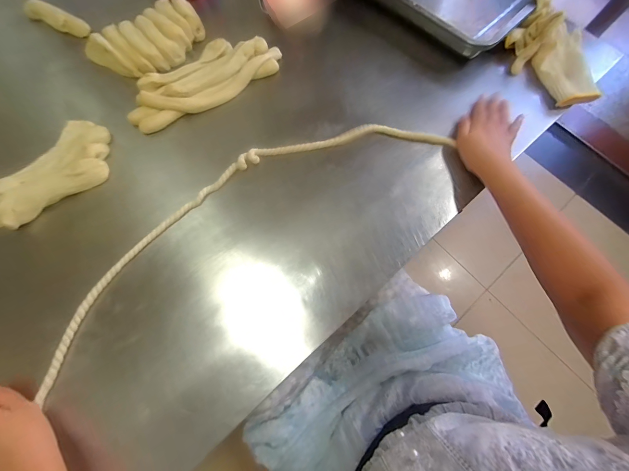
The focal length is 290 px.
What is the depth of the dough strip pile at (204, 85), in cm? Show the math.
Edges: (129, 121), (276, 47)
Actual size ≈ 28.0 cm
Size in pixels = √((276 - 129)² + (121 - 47)²) = 165 px
Distance = focal length × actual size / size in pixels = 290 × 28.0 / 165 = 49.2 cm
